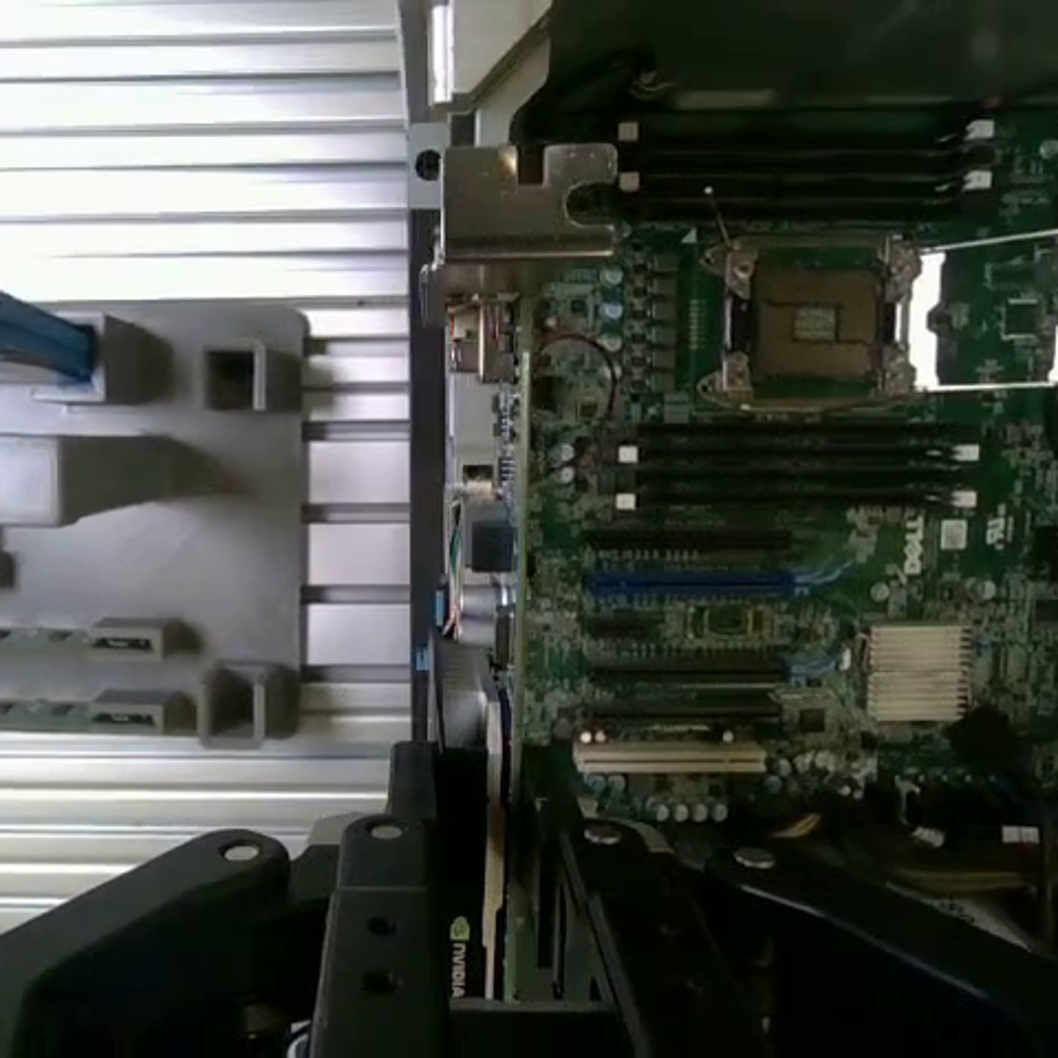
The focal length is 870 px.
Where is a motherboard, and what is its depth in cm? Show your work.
Pixel: (814, 439)
Edge pixels: (805, 127), (823, 794)
Apparent span = √((823 − 805)² + (794 − 127)²) = 667 px
Actual span ≈ 30.2 cm
Distance = focal length × actual span / apparent span = 870 × 30.2 / 667 = 39.4 cm
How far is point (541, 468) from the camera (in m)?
0.393
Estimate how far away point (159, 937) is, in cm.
8.9
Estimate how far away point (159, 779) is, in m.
0.434
